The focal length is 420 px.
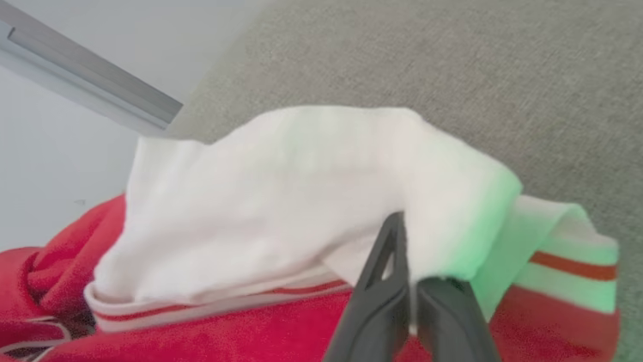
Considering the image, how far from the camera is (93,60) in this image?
0.510 meters

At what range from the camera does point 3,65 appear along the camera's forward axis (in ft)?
1.482

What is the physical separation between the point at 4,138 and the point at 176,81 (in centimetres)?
17.7

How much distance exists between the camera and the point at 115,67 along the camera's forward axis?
0.525m

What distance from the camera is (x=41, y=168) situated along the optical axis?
49.3 centimetres

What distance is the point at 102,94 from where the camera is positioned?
509mm

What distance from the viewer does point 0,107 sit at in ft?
1.512

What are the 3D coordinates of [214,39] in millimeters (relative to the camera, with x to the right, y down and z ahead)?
(-128, -175, 561)

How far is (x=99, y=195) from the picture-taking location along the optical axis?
52.6 cm

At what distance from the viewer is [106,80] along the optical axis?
0.516 meters

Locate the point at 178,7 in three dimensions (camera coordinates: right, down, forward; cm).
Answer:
(-16.0, -20.1, 53.1)

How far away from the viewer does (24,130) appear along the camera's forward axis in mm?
475

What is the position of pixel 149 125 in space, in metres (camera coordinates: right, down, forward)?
(-0.194, -0.064, 0.541)
